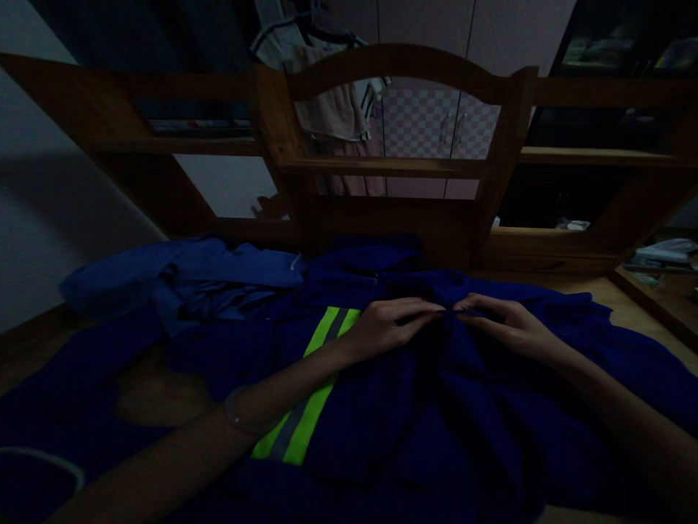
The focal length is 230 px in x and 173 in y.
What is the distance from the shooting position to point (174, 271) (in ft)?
1.39

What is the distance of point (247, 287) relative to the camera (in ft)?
1.37

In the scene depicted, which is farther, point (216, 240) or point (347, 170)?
point (216, 240)

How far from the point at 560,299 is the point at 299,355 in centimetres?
37.2

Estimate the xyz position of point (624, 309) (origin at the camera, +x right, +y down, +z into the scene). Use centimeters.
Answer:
(48.0, 11.3, 28.7)

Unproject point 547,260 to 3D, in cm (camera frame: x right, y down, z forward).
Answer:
(41.7, -0.6, 39.3)

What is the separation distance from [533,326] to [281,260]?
0.42 metres

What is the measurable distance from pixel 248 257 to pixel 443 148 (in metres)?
1.40

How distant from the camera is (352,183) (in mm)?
1317

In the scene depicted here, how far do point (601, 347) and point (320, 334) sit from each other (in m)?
0.39

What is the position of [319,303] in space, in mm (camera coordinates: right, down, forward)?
(-42, 86, 373)

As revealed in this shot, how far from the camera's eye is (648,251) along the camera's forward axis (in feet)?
3.04

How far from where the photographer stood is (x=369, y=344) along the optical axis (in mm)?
244

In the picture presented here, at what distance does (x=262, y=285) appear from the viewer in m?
0.42

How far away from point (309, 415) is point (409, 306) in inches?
7.38

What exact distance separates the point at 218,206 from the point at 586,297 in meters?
1.35

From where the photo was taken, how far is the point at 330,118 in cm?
105.7

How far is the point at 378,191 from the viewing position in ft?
4.83

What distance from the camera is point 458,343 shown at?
0.22 m
